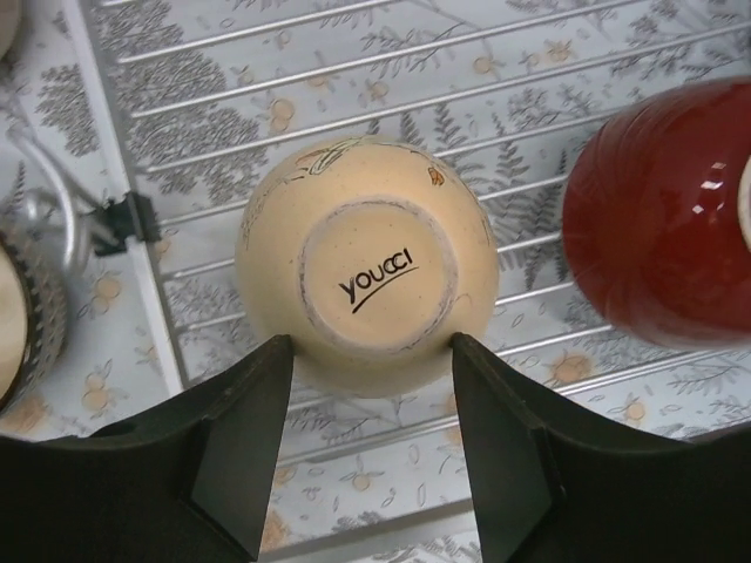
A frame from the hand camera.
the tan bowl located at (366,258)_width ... 0.082 metres
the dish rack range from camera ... 0.160 metres
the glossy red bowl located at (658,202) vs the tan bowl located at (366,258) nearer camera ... the tan bowl
